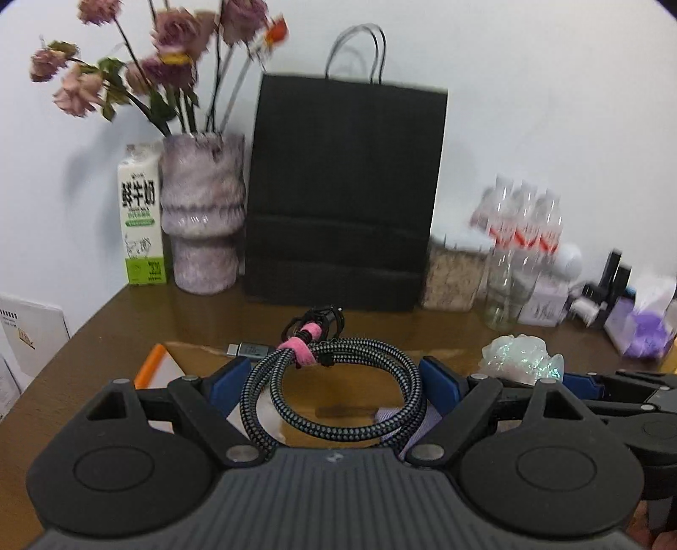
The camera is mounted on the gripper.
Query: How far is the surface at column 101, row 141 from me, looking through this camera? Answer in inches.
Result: around 17.6 in
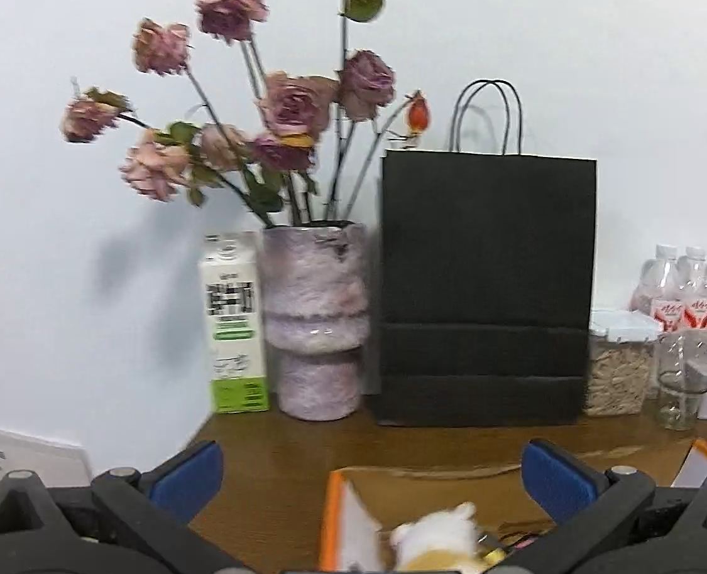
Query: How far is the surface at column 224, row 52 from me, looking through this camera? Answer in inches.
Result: around 24.1 in
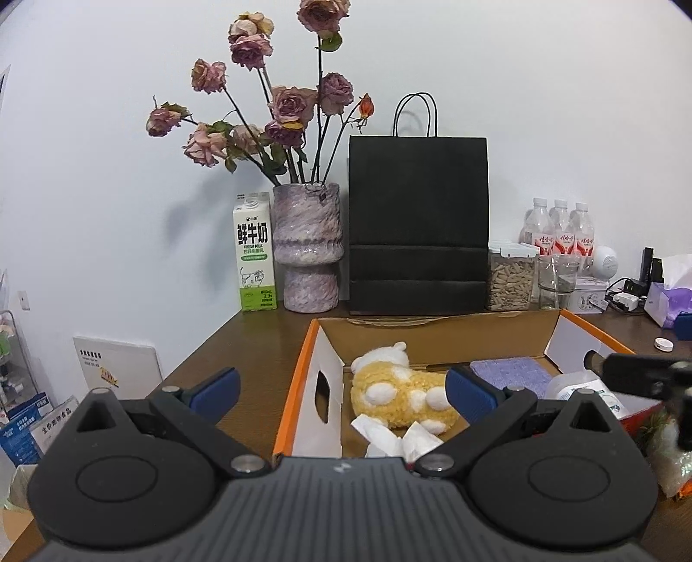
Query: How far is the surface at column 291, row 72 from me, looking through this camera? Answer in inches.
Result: around 23.4 in
